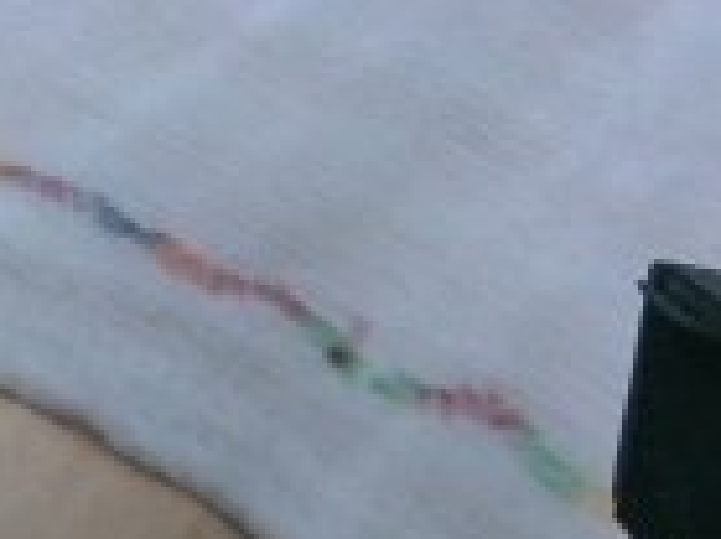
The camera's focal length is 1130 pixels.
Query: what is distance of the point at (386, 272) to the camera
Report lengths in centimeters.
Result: Approximately 16 centimeters.
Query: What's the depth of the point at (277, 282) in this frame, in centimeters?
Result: I'd say 15 centimeters.
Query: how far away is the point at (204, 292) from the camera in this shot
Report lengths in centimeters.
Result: Roughly 15 centimeters.
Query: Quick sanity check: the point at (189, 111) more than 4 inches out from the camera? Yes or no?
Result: yes
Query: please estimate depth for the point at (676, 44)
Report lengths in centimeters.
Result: Looks like 18 centimeters.
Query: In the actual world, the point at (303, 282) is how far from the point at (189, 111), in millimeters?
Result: It's about 33 millimeters.
